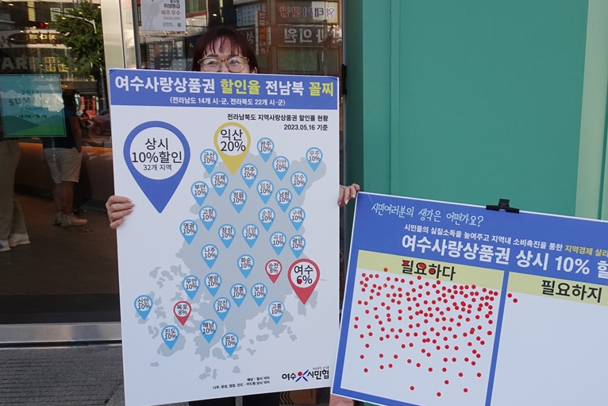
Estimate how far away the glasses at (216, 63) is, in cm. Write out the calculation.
Edge pixels: (199, 63), (248, 63)
Physical size ≈ 14.3 cm
Size in pixels = 248 - 199 = 49 px
Focal length ≈ 550 px
Depth = focal length * physical size / size in pixels = 550 * 14.3 / 49 = 160.5 cm
